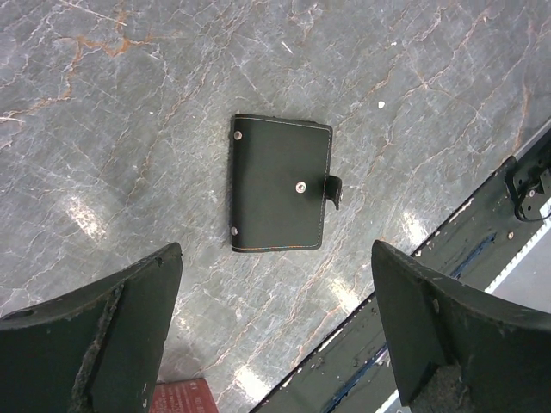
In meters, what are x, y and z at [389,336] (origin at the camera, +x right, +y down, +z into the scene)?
(0.040, 0.048, 0.125)

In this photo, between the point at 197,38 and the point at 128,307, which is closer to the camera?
the point at 128,307

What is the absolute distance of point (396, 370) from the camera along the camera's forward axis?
11.8 centimetres

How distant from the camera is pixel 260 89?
263 millimetres

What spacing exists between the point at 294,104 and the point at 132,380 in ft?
0.757

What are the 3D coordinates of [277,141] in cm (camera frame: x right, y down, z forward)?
(-0.2, -5.1, 26.0)

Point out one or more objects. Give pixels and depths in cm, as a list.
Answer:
- closed flat black wallet [282, 182]: 26.7 cm

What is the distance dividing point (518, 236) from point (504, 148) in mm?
113

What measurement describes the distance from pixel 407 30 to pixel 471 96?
0.350ft

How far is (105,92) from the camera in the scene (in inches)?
8.75

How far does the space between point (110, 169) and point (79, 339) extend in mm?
183

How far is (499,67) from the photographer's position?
364mm

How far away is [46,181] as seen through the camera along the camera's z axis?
0.711 feet

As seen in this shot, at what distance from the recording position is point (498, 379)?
64 millimetres

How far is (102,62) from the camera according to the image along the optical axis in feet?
0.717

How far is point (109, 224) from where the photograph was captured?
0.774 ft

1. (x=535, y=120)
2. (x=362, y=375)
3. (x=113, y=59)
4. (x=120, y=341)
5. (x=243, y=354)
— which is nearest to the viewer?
(x=120, y=341)

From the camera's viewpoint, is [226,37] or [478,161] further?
[478,161]
